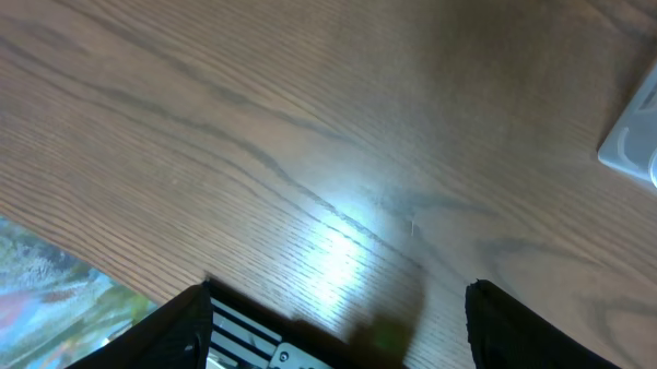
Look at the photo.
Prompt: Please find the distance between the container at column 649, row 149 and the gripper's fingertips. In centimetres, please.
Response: 23.8 cm.

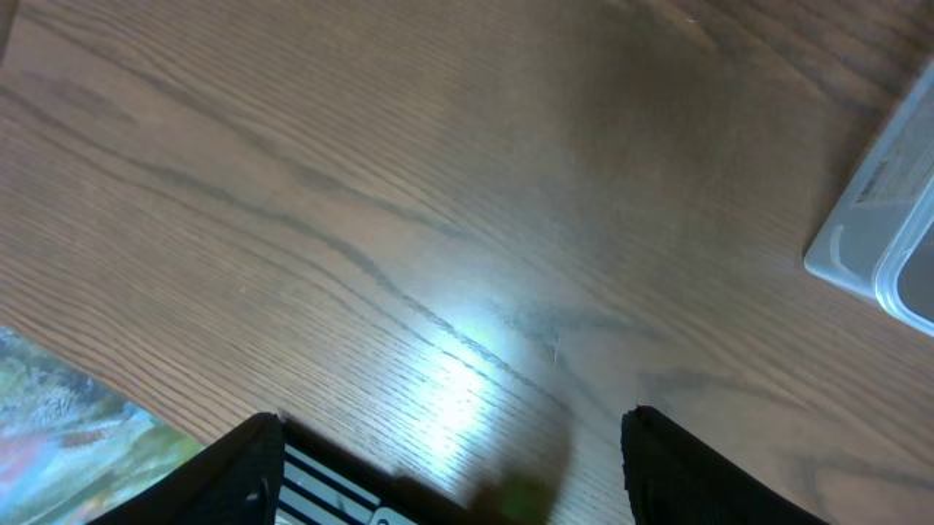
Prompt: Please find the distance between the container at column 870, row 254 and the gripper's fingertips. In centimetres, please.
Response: 24.3 cm.

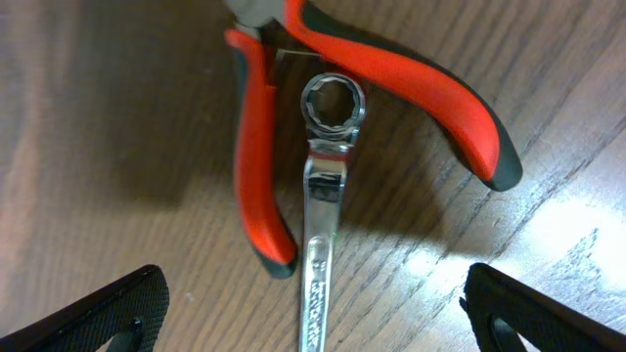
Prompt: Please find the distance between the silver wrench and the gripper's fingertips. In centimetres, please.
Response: 4.7 cm.

